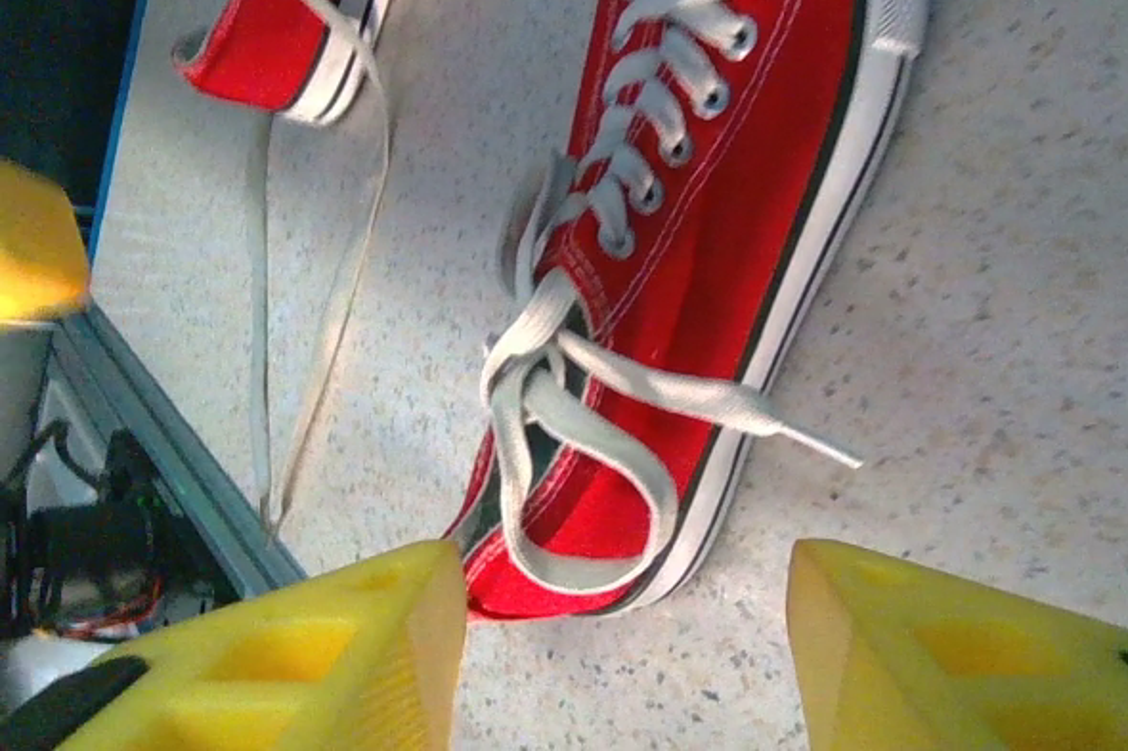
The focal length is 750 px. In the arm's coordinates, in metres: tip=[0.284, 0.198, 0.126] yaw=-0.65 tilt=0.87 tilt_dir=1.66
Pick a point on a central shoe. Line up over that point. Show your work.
Central shoe: at (670, 249)
Going straight down, the gripper lands at: (923, 492)
Offset right in the picture ≈ -0.042 m
Offset up in the picture ≈ 0.059 m
Picture right, in the arm's axes = (cos(yaw), sin(yaw)) = (cos(-0.65), sin(-0.65)) = (0.796, -0.605)
Picture up, in the arm's axes = (-sin(yaw), cos(yaw)) = (0.605, 0.796)
Move = offset right · picture right + offset up · picture up = -0.042 · (0.796, -0.605) + 0.059 · (0.605, 0.796) = (0.002, 0.072) m
Goal = tip + move = (0.284, 0.198) + (0.002, 0.072) = (0.286, 0.270) m
Distance to move = √(0.002² + 0.072²) = 0.072 m
Lined up already (within 0.02 m)? 0.072 ≥ 0.02, so no
